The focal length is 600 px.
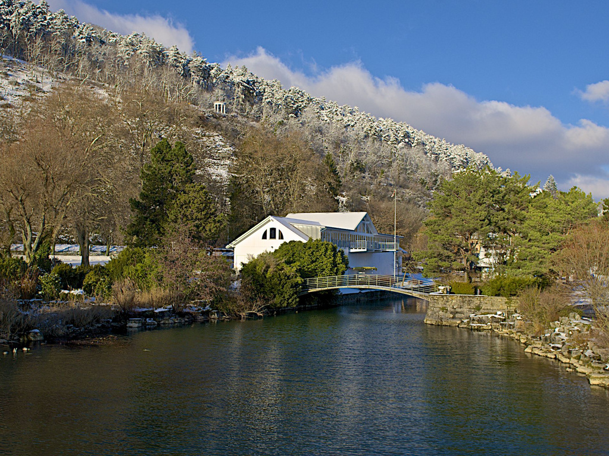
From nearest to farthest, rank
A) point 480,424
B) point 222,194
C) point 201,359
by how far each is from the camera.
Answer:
point 480,424 < point 201,359 < point 222,194

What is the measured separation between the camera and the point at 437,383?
20.4 meters

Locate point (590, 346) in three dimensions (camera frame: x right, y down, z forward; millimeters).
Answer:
(11687, 4861, 24358)

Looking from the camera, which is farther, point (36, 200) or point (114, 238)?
point (114, 238)

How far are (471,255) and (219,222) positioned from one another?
1966 centimetres

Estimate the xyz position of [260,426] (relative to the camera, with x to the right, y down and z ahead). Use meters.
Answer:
(-1.12, 5.06, 14.92)

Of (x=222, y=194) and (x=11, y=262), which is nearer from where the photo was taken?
(x=11, y=262)

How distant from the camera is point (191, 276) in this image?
3755 cm

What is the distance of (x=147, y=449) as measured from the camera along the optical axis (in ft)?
42.6

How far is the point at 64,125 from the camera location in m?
44.0

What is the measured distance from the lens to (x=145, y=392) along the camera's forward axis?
58.8 feet

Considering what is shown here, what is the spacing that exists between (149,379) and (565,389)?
1394 centimetres

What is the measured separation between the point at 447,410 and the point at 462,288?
967 inches

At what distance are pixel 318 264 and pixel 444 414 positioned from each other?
102 ft

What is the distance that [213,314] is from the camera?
37207 millimetres

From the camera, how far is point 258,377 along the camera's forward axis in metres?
20.8

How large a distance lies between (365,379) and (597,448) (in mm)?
8604

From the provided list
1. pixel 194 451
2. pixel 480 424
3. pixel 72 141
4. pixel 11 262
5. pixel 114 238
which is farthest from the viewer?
pixel 114 238

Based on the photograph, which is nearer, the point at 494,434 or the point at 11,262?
the point at 494,434

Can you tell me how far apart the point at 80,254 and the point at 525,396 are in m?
46.8

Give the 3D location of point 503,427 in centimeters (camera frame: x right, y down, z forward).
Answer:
(518, 520, 1531)

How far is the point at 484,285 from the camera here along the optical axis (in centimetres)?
4093

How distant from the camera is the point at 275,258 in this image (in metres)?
44.9
